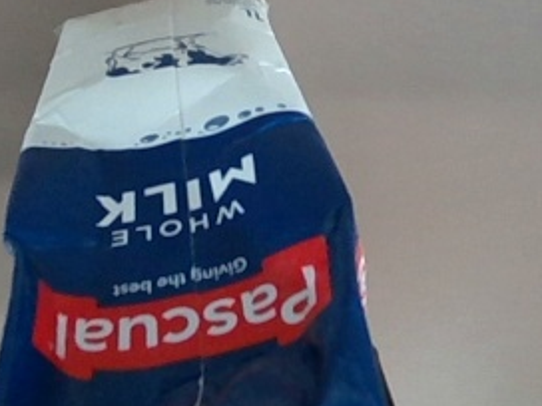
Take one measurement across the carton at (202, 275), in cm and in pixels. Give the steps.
Real span ≈ 5.8 cm
Edge pixels: (7, 317), (358, 243)
Span in the image = √((358 − 7)² + (317 − 243)²) = 359 px
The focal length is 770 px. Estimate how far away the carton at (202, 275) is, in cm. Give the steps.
Depth = focal length × real span / span in the image = 770 × 5.8 / 359 = 12.4 cm
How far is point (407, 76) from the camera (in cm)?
43.9
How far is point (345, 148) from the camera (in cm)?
45.6
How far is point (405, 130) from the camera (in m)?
0.452
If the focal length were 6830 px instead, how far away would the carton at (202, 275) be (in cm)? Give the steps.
Depth = focal length × real span / span in the image = 6830 × 5.8 / 359 = 110.3 cm
